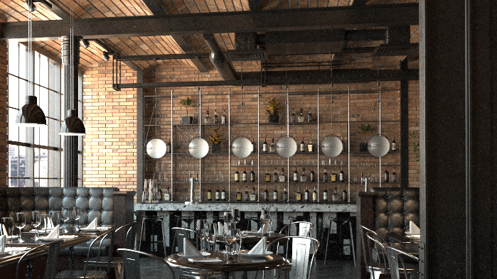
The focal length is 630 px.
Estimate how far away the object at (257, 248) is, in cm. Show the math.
Edge pixels: (244, 253), (272, 253)
Real span ≈ 19.6 cm
Apparent span = 272 − 244 = 28 px
Depth = focal length × real span ÷ apparent span = 630 × 19.6 ÷ 28 = 441.0 cm
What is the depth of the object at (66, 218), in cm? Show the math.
Edge pixels: (65, 207), (66, 233)
Real span ≈ 26.5 cm
Apparent span = √((66 − 65)² + (233 − 207)²) = 26 px
Depth = focal length × real span ÷ apparent span = 630 × 26.5 ÷ 26 = 642.1 cm
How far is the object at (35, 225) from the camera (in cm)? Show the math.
Edge pixels: (36, 210), (37, 240)
Real span ≈ 27.4 cm
Apparent span = √((37 − 36)² + (240 − 210)²) = 30 px
Depth = focal length × real span ÷ apparent span = 630 × 27.4 ÷ 30 = 575.4 cm
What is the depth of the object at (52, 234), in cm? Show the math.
Edge pixels: (39, 238), (60, 234)
Real span ≈ 18.6 cm
Apparent span = √((60 − 39)² + (238 − 234)²) = 21 px
Depth = focal length × real span ÷ apparent span = 630 × 18.6 ÷ 21 = 558.0 cm
